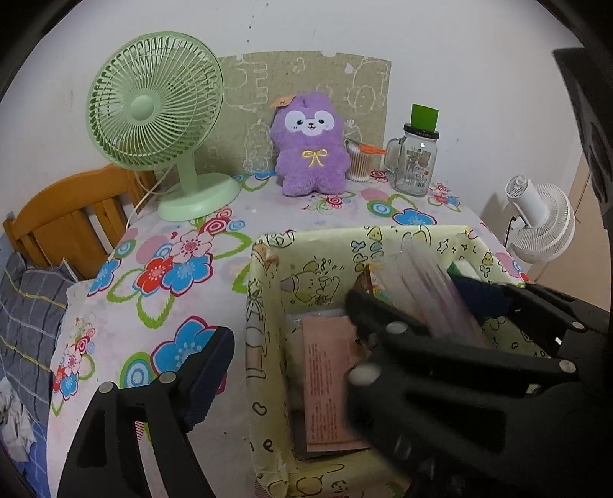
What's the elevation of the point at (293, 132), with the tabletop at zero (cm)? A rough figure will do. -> It's 11 cm up.
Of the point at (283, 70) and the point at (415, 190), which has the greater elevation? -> It's the point at (283, 70).
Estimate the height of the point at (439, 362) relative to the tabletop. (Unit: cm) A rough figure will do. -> Its height is 14 cm.
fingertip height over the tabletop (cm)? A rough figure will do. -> The tips are 8 cm up.
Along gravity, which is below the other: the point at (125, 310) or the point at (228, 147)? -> It's the point at (125, 310).
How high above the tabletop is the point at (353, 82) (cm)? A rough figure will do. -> Its height is 21 cm.
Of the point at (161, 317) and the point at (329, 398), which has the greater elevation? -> The point at (329, 398) is higher.
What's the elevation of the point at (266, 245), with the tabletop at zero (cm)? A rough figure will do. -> It's 10 cm up.
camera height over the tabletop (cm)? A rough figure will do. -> It's 20 cm up.
